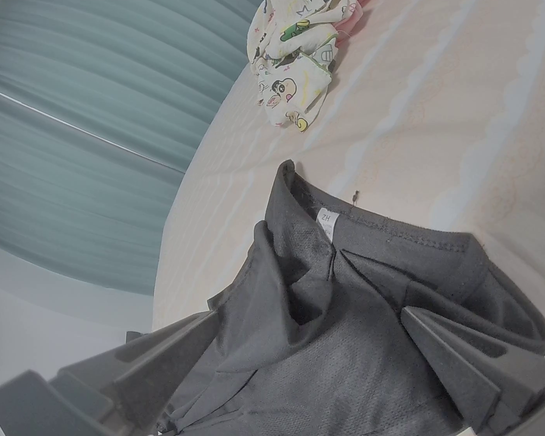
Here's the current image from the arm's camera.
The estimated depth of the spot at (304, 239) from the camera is 5.4 in.
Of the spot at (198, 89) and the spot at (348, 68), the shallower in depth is the spot at (348, 68).
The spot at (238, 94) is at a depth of 28.1 in.
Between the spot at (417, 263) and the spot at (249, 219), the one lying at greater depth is the spot at (249, 219).
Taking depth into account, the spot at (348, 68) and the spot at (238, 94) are 25.7 in apart.
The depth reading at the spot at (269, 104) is 11.5 in.
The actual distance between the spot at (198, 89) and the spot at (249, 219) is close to 56.4 in.
